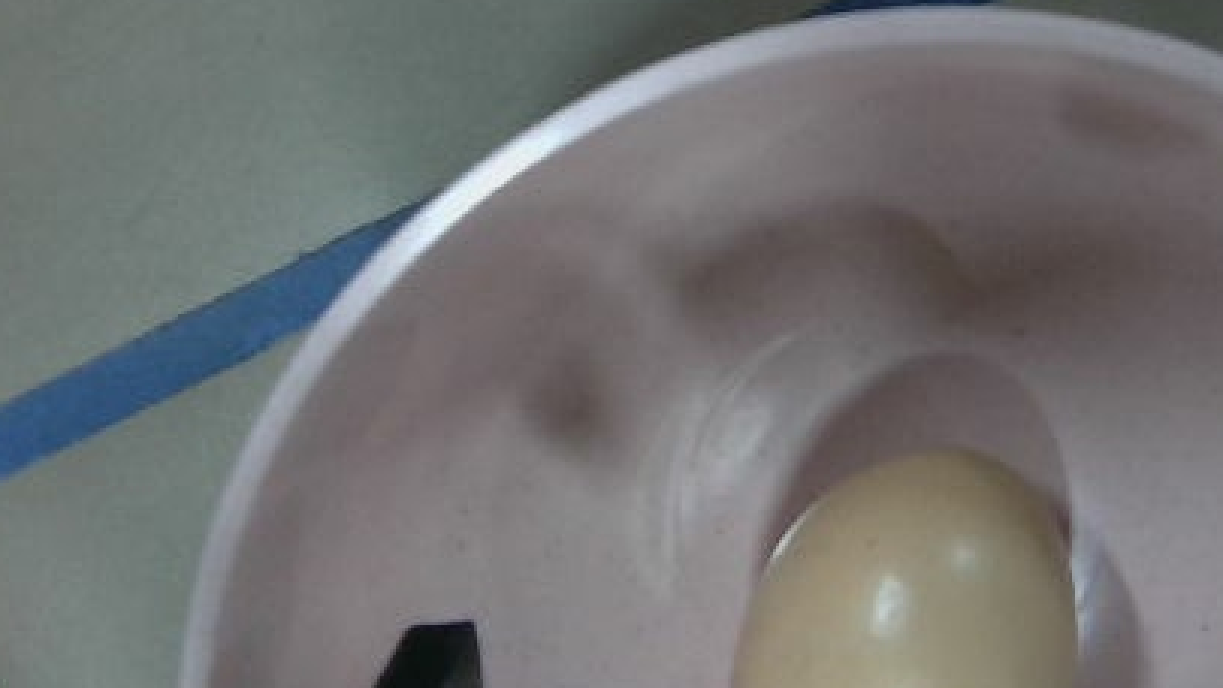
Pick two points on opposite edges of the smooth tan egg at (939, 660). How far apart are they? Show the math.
Physical span ≈ 4.4 cm
Edge pixels: (735, 660), (1076, 660)
Span in pixels = 1076 - 735 = 341 px
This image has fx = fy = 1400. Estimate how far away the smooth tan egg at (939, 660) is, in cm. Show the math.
Depth = focal length × physical span / span in pixels = 1400 × 4.4 / 341 = 18.1 cm
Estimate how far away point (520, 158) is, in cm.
13.5
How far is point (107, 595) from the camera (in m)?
0.21
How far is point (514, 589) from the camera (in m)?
0.18
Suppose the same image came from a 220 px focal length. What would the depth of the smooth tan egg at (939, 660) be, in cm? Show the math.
Depth = focal length × physical span / span in pixels = 220 × 4.4 / 341 = 2.8 cm
